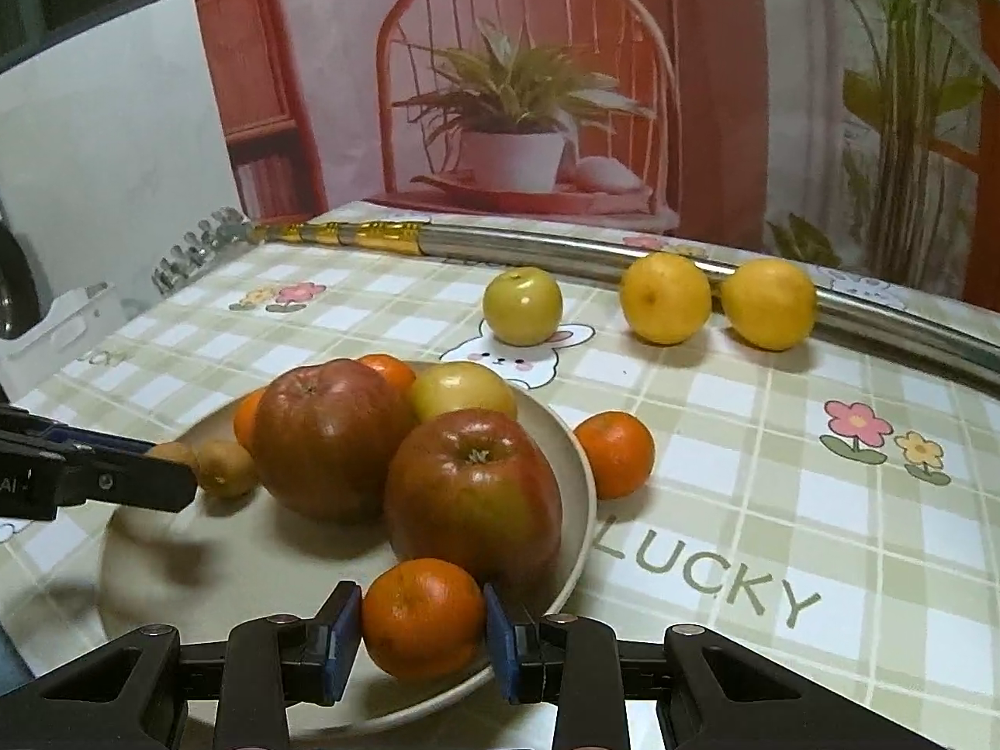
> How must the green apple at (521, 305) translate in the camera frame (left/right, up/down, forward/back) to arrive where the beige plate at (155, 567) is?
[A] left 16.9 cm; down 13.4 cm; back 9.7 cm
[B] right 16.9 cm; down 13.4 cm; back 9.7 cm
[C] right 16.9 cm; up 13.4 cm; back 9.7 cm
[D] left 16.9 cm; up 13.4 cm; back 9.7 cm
A
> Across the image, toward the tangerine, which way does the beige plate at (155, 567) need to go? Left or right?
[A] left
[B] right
B
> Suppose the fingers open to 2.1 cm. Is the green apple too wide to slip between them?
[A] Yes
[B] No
A
